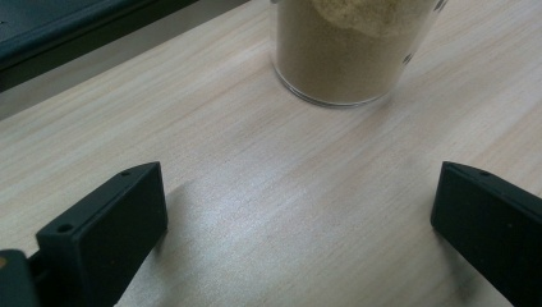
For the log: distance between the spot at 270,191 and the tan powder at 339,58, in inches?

2.4 inches

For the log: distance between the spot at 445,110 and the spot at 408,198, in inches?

2.2 inches

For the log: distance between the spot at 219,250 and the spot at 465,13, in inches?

7.9 inches

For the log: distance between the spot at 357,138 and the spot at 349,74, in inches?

1.2 inches

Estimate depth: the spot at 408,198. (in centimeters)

11.9 centimeters

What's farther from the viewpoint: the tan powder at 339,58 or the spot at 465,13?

the spot at 465,13

